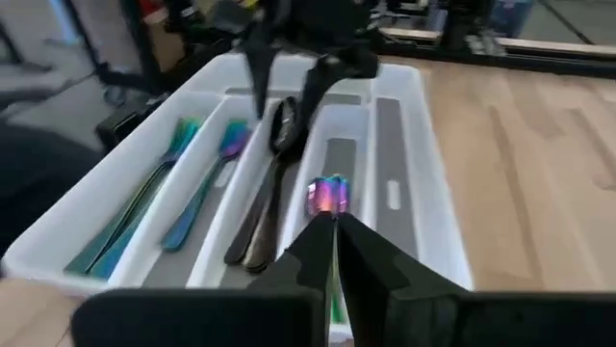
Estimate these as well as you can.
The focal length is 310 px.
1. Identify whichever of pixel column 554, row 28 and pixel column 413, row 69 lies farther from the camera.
pixel column 554, row 28
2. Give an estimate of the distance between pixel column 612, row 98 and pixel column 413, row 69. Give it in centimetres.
about 31.8 cm
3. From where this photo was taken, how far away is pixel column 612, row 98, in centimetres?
about 47.0 cm
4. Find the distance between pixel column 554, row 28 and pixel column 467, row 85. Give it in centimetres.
about 344.7 cm
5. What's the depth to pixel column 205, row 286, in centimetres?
about 22.9 cm
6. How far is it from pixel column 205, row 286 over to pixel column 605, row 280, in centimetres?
about 30.9 cm
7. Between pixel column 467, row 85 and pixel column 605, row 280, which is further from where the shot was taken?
pixel column 467, row 85
